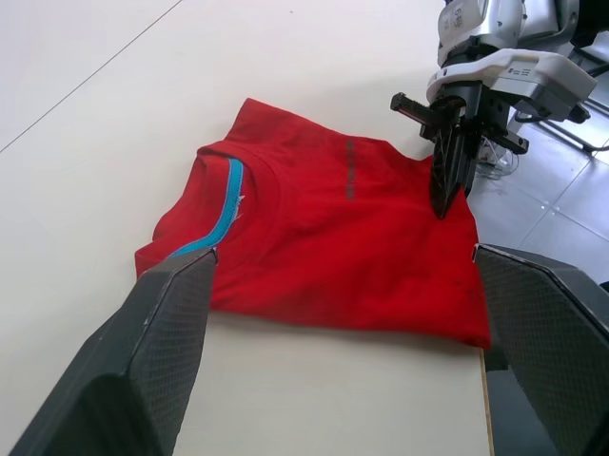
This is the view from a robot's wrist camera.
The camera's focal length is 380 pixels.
Prompt: Say the depth of point (359, 350).
Response: 8.5 inches.

Prompt: Now determine: point (492, 403) or point (432, 105), which is farther from the camera?
Response: Point (432, 105).

Prompt: Compute the depth of point (228, 216) in camera coordinates.
Response: 10.0 inches.

